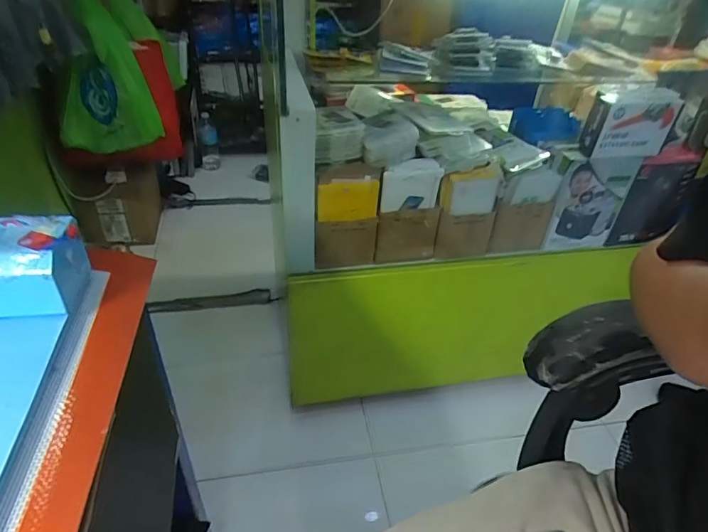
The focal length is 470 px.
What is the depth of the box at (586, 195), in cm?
94.5
